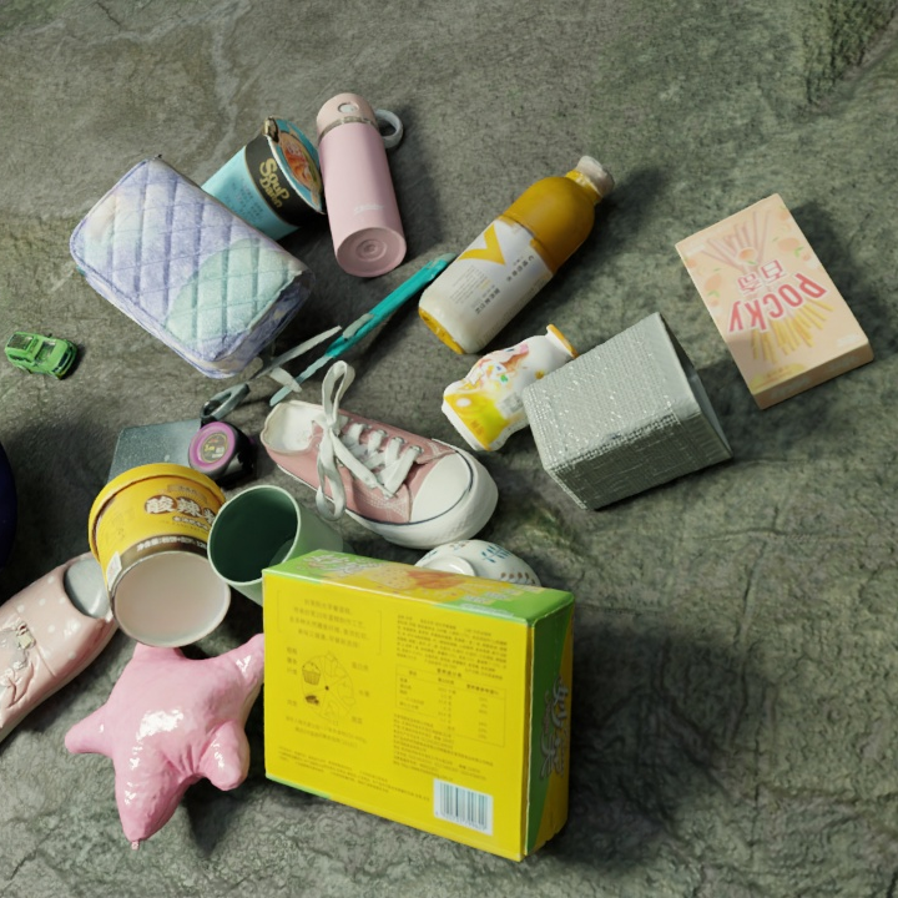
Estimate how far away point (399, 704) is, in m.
0.729
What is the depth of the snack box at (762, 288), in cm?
83.6
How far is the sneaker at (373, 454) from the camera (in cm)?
91.6
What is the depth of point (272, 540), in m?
0.856
